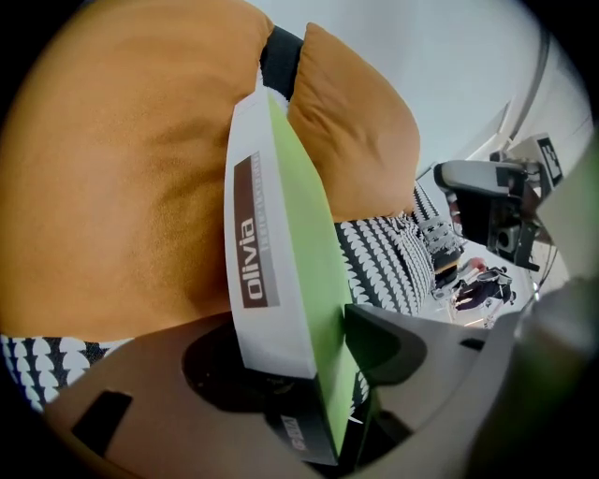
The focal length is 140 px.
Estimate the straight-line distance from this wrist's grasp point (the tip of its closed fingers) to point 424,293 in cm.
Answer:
53.0

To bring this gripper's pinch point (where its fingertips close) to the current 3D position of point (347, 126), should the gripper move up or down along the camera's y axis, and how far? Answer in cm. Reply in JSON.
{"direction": "up", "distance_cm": 24.4}

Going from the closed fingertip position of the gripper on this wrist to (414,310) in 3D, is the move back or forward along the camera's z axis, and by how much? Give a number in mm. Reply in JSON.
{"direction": "forward", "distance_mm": 197}

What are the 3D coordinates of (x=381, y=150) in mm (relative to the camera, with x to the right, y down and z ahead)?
(166, -181, 240)

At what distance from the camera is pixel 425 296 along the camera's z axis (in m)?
0.39

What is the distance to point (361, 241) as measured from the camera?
0.32 m

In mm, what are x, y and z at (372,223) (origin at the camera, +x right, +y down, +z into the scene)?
(208, -44, 384)

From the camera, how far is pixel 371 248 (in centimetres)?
31.8

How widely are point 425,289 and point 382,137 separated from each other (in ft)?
1.71

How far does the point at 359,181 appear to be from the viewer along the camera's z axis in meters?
0.25

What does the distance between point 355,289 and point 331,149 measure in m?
0.25

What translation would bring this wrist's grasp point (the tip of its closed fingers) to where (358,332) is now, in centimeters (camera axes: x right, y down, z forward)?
(2.4, -0.2, -4.4)

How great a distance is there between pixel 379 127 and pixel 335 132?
0.11m

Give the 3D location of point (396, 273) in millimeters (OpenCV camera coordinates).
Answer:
(246, 91, 318)

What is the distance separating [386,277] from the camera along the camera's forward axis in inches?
11.45

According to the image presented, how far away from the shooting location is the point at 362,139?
21.5 cm

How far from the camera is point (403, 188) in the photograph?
1.135 feet

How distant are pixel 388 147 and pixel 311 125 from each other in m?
0.18

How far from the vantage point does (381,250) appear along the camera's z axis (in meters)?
0.33

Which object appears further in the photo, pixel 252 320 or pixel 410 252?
pixel 410 252

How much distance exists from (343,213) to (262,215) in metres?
0.24

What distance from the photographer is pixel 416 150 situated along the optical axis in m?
0.33

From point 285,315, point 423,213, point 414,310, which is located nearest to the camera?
point 285,315

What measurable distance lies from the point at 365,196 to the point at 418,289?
14.24 inches

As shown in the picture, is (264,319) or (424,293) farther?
(424,293)

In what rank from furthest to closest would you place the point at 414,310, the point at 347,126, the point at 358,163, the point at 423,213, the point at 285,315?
1. the point at 423,213
2. the point at 414,310
3. the point at 358,163
4. the point at 347,126
5. the point at 285,315

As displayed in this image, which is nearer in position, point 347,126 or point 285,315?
point 285,315
